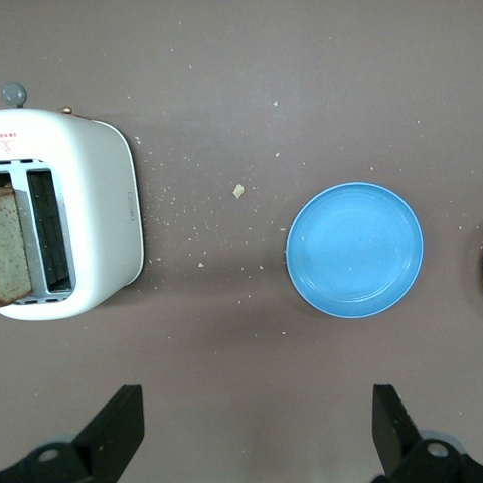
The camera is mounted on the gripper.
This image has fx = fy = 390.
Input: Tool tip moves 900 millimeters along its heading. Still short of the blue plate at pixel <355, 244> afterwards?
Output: No.
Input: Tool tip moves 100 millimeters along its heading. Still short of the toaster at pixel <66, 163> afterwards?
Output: Yes.
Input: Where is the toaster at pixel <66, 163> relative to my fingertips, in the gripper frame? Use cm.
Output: In gripper coordinates, the offset from the fingertips to the toaster at pixel <66, 163> is 21.0 centimeters to the left, 12.5 centimeters up and 24.0 centimeters forward.
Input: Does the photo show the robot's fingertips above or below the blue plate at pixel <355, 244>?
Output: The robot's fingertips appear below the blue plate at pixel <355, 244> in the photo.
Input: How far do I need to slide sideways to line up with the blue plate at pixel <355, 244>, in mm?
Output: For the blue plate at pixel <355, 244>: 116 millimeters to the right.
